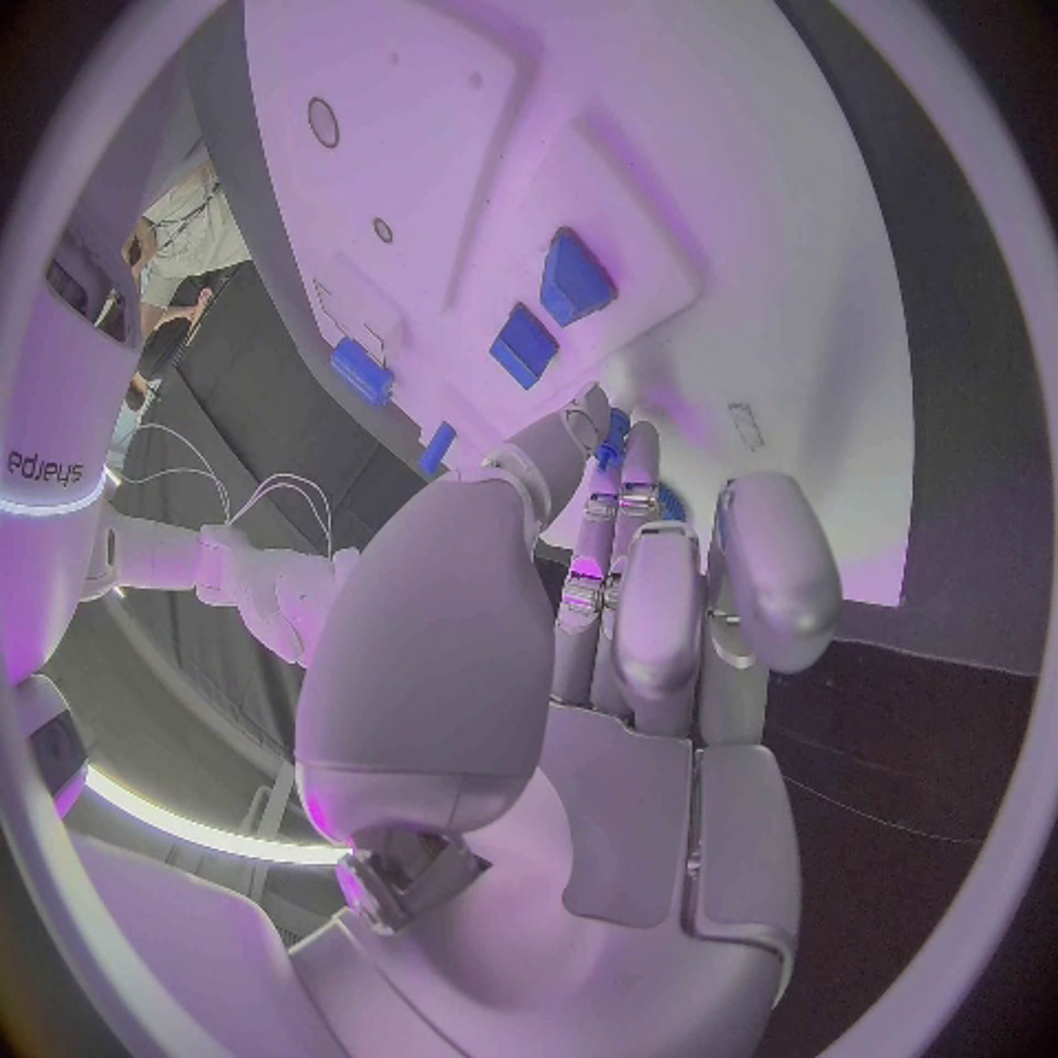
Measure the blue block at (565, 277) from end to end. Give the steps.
Physical size ≈ 1.9 cm
Endpoints: (548, 254), (592, 312)
Apparent size = √((592 - 548)² + (312 - 254)²) = 73 px
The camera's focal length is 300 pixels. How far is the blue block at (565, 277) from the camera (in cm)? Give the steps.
Distance = focal length · physical size / apparent size = 300 · 1.9 / 73 = 7.8 cm
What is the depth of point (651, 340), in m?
0.10
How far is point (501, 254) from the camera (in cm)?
9.2
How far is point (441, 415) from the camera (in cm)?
25.9
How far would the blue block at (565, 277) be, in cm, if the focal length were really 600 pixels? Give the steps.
Distance = focal length · physical size / apparent size = 600 · 1.9 / 73 = 15.6 cm
